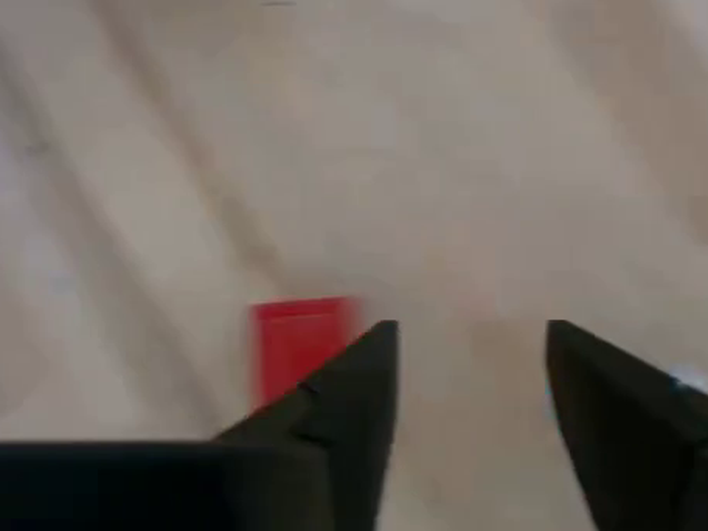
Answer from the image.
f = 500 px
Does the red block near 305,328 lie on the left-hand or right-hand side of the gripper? left
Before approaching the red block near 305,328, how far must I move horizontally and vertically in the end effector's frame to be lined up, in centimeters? left: 5.6 and down: 3.8
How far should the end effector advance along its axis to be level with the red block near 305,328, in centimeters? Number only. 7.4
